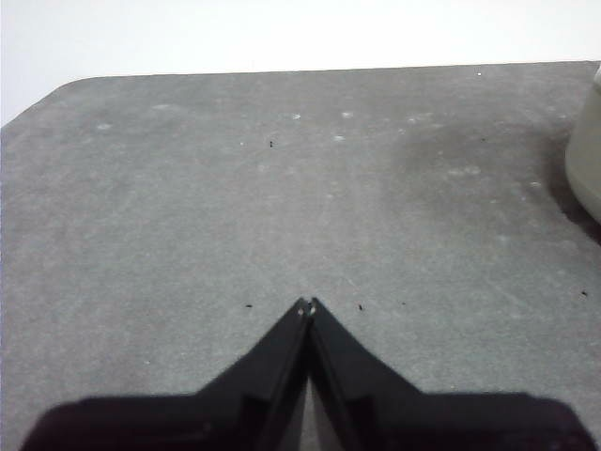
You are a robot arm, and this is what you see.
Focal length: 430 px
> Give me the range from the camera to the point at 316,251.
About 31.9 cm
> Which has more distance from the camera: the point at 500,330 or the point at 42,117?
The point at 42,117
> how far the point at 500,330 from the point at 193,287
About 19.7 cm
